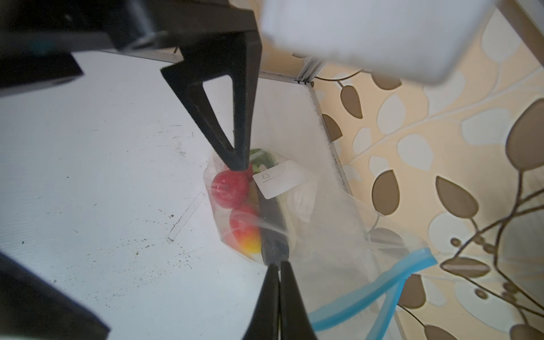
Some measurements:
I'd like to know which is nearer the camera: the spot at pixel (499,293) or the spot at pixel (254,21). The spot at pixel (254,21).
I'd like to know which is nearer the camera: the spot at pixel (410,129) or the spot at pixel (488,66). The spot at pixel (488,66).
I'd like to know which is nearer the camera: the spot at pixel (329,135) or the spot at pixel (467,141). The spot at pixel (467,141).
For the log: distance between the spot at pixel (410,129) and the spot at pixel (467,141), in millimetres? 99 mm.
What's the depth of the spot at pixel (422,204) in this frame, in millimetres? 427 mm.
